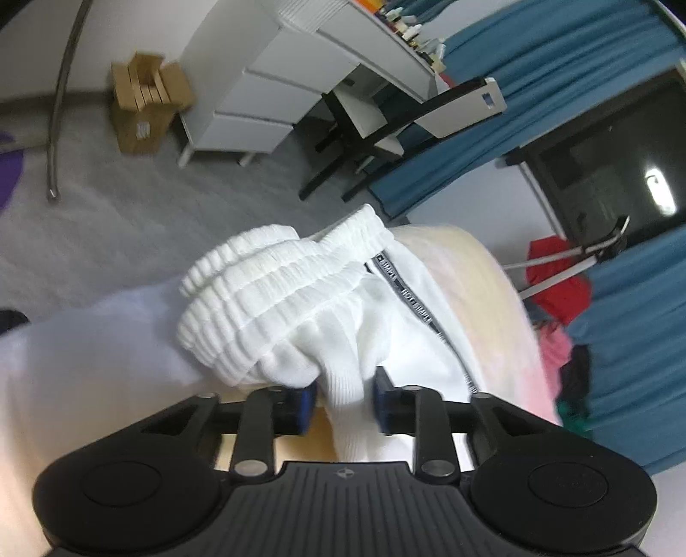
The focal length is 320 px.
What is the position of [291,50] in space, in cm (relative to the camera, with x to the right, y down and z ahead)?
(-15.8, -72.2, 71.7)

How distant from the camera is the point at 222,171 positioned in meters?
1.18

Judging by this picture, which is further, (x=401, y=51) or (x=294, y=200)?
(x=294, y=200)

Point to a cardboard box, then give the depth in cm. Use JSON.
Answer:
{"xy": [145, 107], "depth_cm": 72.5}

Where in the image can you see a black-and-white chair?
[377,124]

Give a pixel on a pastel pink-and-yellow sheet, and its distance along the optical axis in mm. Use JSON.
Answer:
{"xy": [492, 309], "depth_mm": 591}

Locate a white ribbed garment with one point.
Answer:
(274, 300)

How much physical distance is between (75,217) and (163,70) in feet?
2.13

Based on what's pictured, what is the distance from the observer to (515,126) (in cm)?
142.0

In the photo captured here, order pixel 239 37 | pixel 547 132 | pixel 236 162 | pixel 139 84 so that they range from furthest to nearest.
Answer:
1. pixel 547 132
2. pixel 236 162
3. pixel 139 84
4. pixel 239 37

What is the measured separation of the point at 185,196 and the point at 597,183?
7.124 ft

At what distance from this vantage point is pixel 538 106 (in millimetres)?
1300

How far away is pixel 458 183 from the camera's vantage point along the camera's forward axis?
5.995ft

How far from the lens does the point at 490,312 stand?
57.5 centimetres

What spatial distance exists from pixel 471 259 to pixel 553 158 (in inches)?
62.01

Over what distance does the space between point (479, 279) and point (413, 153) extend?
1.09 meters

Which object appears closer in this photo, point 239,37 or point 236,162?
point 239,37

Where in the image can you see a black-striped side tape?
(411,300)

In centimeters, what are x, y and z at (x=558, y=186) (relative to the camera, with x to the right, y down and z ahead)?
(130.7, -68.6, 156.2)

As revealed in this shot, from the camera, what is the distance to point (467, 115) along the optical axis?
113.4 cm

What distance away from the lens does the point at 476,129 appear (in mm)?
1542

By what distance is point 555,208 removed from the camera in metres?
1.58
